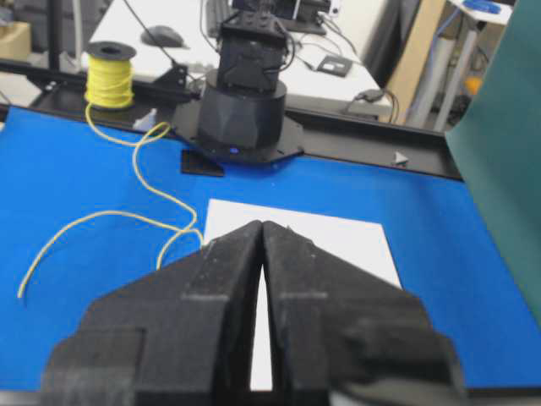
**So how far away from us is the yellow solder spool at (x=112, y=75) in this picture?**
Somewhere near 0.831 m.

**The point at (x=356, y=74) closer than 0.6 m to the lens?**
No

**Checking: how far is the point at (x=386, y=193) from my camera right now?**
It's about 0.783 m away.

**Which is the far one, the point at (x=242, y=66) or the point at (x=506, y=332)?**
It's the point at (x=242, y=66).

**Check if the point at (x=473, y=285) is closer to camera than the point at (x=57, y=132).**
Yes

